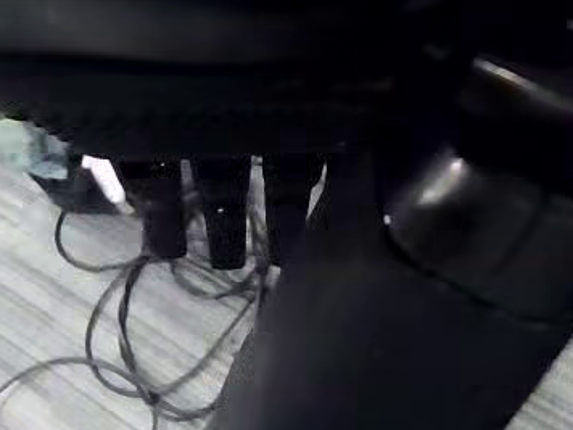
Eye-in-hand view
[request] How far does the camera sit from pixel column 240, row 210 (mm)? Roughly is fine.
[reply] 137 millimetres from the camera.
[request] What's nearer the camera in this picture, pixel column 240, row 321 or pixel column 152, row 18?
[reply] Pixel column 152, row 18 is closest.
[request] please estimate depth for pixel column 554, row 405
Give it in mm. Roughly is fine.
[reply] Somewhere near 593 millimetres.
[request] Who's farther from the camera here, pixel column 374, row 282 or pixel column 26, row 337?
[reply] Pixel column 26, row 337 is more distant.
